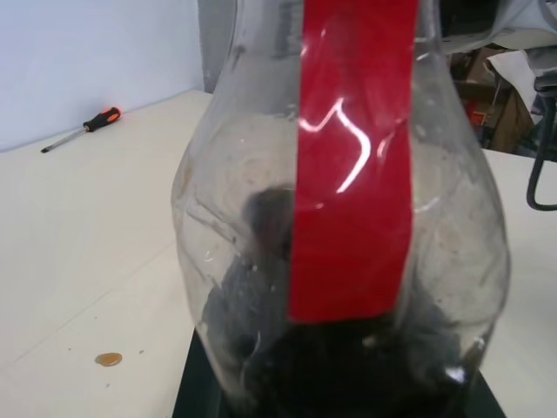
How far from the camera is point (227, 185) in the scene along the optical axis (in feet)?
0.394

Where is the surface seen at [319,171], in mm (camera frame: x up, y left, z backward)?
(7, -7, -60)

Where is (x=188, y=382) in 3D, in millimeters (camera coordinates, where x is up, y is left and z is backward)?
(-34, 18, -69)

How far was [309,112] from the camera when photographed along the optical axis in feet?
0.204

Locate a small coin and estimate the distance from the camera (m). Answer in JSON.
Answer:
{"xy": [109, 359], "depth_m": 0.262}

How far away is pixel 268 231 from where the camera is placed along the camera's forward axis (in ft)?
0.228

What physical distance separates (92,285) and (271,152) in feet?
1.018

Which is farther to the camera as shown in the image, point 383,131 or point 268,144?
point 268,144

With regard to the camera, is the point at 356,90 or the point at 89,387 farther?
the point at 89,387

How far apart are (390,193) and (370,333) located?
0.026m

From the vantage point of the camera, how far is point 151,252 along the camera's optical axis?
1.195ft

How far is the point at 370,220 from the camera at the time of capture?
60mm

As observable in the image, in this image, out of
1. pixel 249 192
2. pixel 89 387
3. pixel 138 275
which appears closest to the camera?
pixel 249 192

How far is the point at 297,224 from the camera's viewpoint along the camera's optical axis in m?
0.061

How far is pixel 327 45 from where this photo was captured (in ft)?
0.198

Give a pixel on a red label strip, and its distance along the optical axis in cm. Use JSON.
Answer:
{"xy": [352, 174], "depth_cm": 6.0}

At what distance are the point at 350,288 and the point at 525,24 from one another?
0.706ft

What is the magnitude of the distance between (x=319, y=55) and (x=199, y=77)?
912 mm

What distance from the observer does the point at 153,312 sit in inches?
11.80
